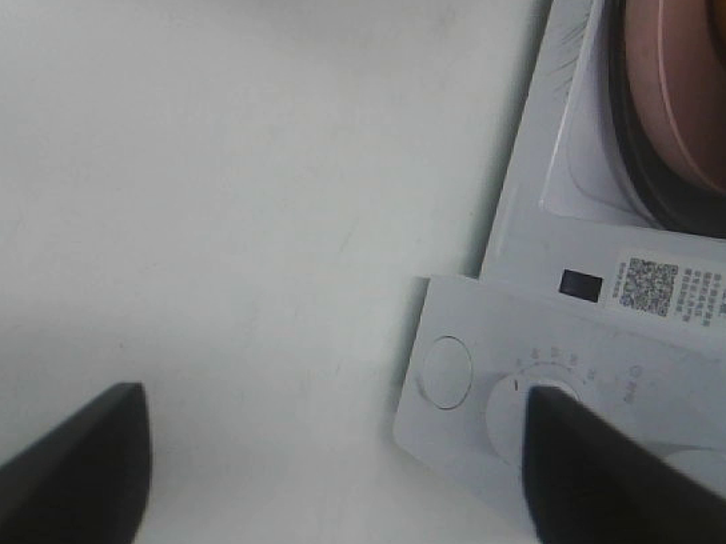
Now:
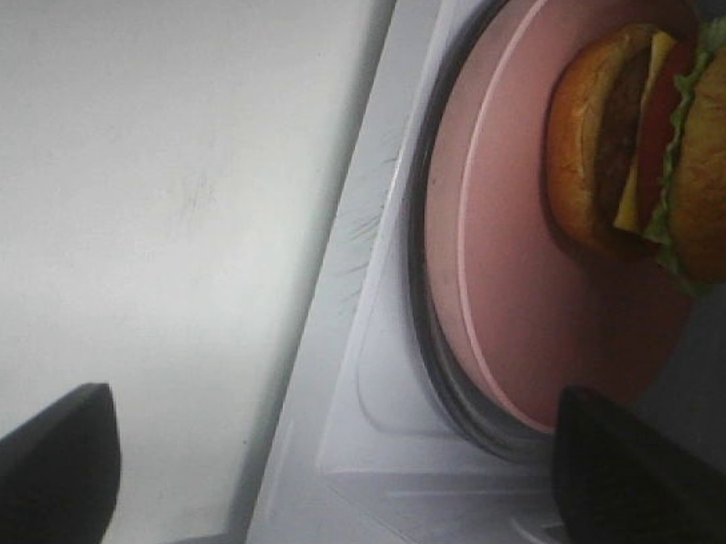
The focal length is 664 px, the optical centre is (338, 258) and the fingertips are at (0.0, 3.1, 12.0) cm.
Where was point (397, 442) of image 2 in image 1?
[595, 206]
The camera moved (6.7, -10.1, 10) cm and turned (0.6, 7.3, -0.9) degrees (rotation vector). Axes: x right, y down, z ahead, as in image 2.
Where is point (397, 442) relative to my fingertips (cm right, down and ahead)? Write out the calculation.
Same point in image 1: (595, 206)
Lens distortion: small
With the camera's turn undone = (595, 206) rotated by (-0.6, -7.3, 0.9) degrees = (502, 218)
Parallax in y = 218 − 442 = -224 px
Pixels from centre = 218 − 258 = -40 px
Depth = (focal length × move down − pixels from centre × move ahead) ÷ parallax = (664 × (-10.1) − (-40) × 10) ÷ (-224) = (-6706.4 − (-400)) ÷ (-224) = -6306.4 ÷ (-224) = 28.2 cm
Right of the camera = (x − centre x) × depth ÷ focal length = (397 − 338) × 28.2 ÷ 664 = 2.5 cm
Down from the camera = (y − centre y) × depth ÷ focal length = (442 − 258) × 28.2 ÷ 664 = 7.8 cm
Offset = (right, down, depth) − fingertips = (2.5, 7.8, 28.2) − (0.0, 3.1, 12.0) = (2.5, 4.7, 16.2) cm
Between the fingers? no
